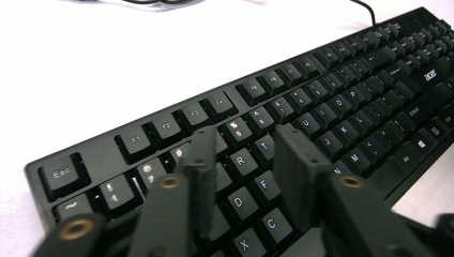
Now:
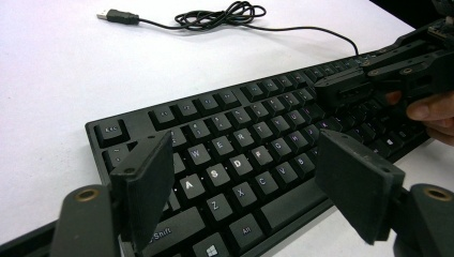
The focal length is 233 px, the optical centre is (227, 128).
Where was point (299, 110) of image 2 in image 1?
[311, 112]
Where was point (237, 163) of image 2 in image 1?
[237, 201]
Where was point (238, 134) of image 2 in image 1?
[236, 157]
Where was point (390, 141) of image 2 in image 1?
[422, 143]
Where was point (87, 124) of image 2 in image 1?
[27, 167]
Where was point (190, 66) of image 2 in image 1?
[169, 56]
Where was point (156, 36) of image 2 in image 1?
[123, 16]
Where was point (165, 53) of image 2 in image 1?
[136, 38]
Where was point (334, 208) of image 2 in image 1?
hidden
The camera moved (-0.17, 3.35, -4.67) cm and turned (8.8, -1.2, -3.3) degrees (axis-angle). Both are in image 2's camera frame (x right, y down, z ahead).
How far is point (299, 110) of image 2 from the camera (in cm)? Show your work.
Match in image 1: (311, 112)
Lens distortion: small
With the camera's turn undone = (311, 112) rotated by (-8.8, 1.2, 3.3) degrees = (317, 153)
Shift in y = 153 - 110 = 43 px
Pixels from centre = 153 - 128 = 25 px
Depth = (focal length × move down - pixels from centre × move ahead) / shift = (233 × 3.35 - 25 × (-4.67)) / 43 = (780.55 - (-116.75)) / 43 = 897.3 / 43 = 20.9 cm
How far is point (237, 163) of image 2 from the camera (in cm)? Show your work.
Match in image 1: (237, 201)
Lens distortion: small
With the camera's turn undone = (237, 201) rotated by (-8.8, 1.2, 3.3) degrees = (237, 243)
Shift in y = 243 - 163 = 80 px
Pixels from centre = 243 - 128 = 115 px
Depth = (focal length × move down - pixels from centre × move ahead) / shift = (233 × 3.35 - 115 × (-4.67)) / 80 = (780.55 - (-537.05)) / 80 = 1317.6 / 80 = 16.5 cm
